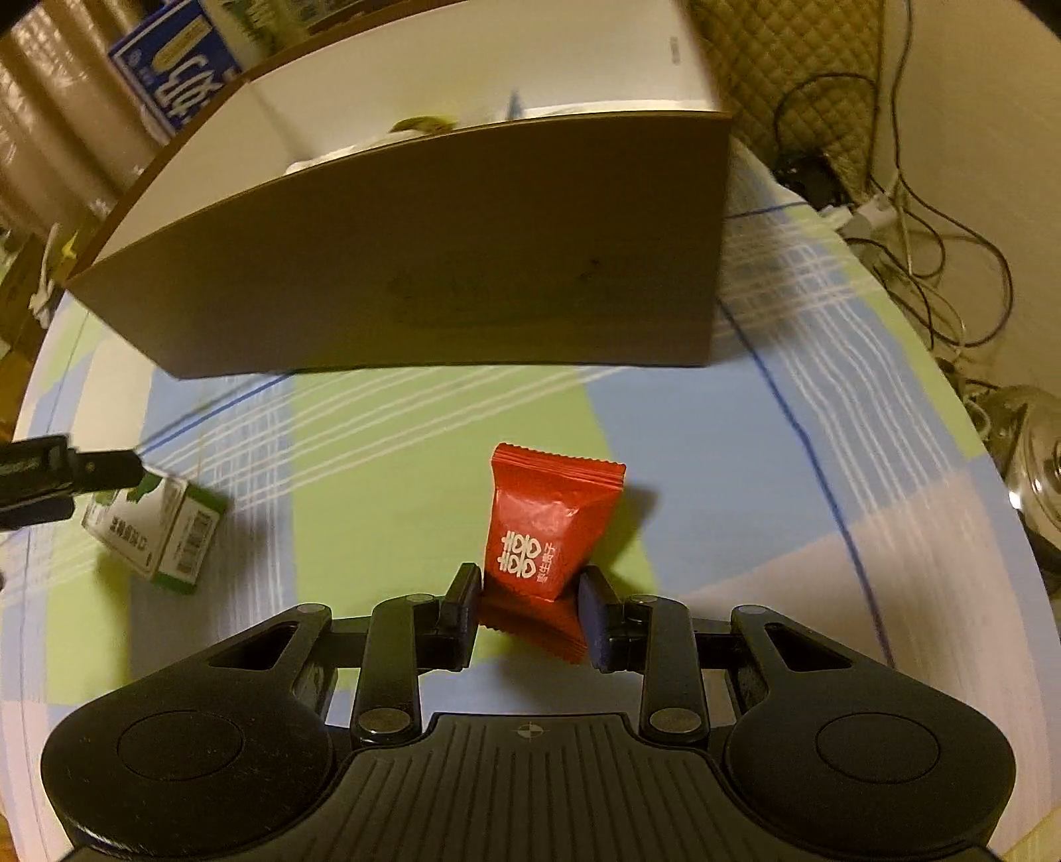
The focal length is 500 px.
Say whether the small red packet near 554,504 appears up or down from the brown box near 561,235 in the image.
Options: up | down
-> down
From this view, does the small red packet appear wider than 5 cm?
Options: No | Yes
-> No
